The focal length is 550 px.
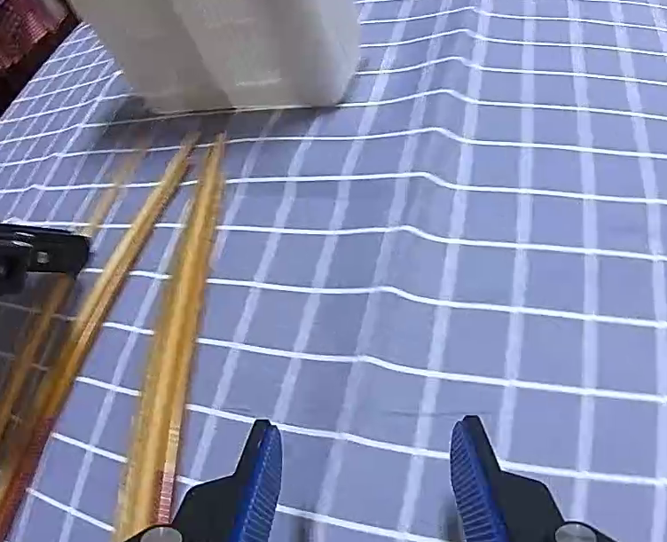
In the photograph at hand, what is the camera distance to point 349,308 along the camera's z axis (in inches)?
8.05

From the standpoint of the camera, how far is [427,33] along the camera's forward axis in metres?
0.292

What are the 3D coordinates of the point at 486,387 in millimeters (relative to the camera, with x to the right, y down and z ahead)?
(51, 38, 173)

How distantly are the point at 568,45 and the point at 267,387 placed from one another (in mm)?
232

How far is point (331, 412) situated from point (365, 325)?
0.113 ft

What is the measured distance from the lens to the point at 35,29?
1139 millimetres

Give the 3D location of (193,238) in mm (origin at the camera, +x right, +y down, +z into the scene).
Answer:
(-64, -15, 244)

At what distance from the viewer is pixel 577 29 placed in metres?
0.266

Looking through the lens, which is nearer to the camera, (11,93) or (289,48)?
(289,48)

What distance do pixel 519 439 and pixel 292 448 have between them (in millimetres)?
76

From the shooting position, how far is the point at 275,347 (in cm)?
20.5

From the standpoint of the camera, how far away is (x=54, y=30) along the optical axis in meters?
1.176

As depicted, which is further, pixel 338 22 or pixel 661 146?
pixel 338 22

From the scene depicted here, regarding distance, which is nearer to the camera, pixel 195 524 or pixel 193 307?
pixel 195 524

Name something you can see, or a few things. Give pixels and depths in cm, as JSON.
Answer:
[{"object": "table", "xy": [631, 253], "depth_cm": 18.4}, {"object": "chopsticks", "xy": [178, 297], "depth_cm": 22.7}]

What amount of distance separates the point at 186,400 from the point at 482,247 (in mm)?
128

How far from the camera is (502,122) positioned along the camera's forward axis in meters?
0.238

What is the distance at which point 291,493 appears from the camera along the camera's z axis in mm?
171
